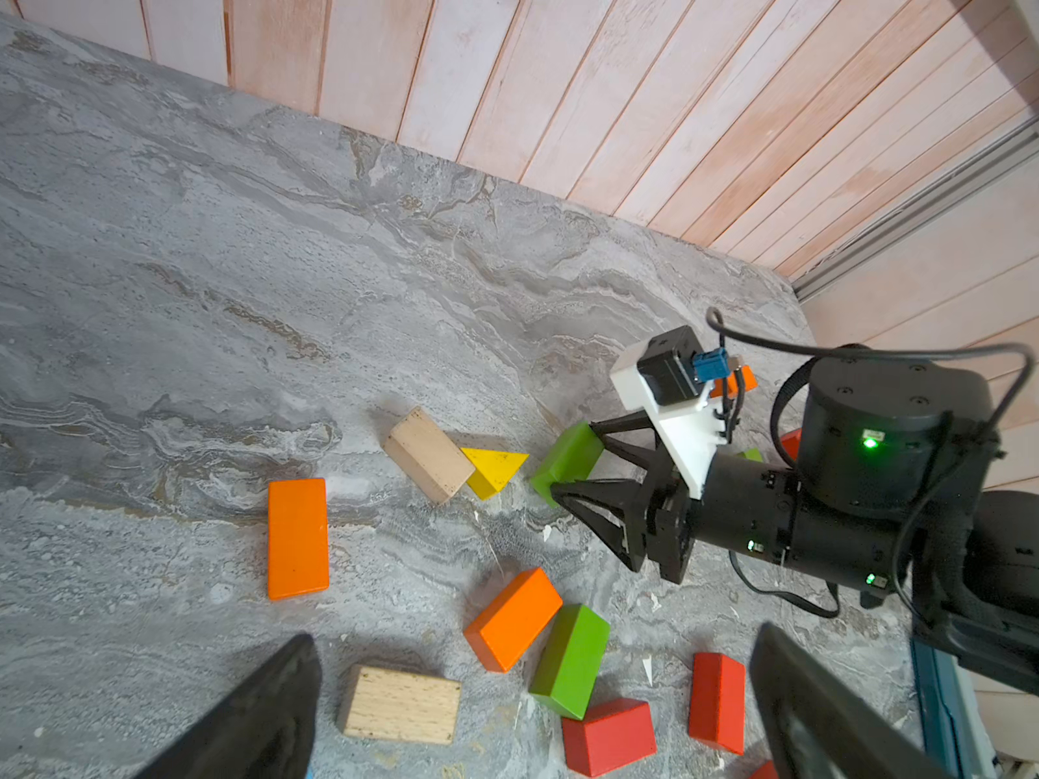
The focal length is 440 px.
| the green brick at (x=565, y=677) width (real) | 3.9 cm |
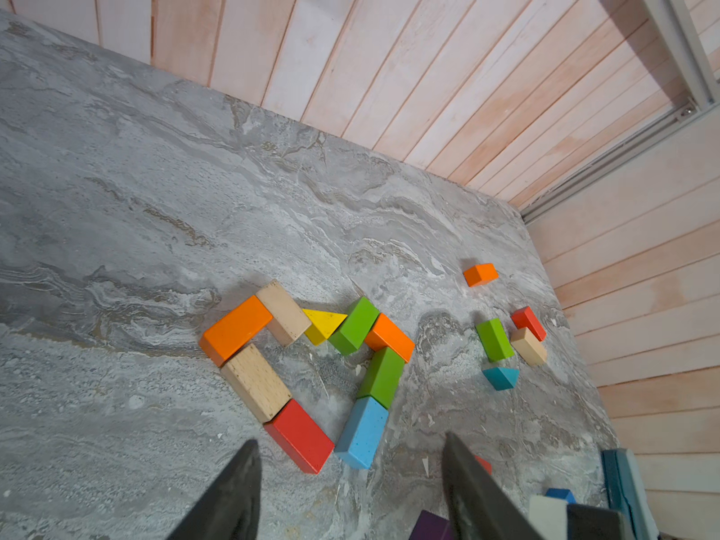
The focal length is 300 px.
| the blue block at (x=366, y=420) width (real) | 3.7 cm |
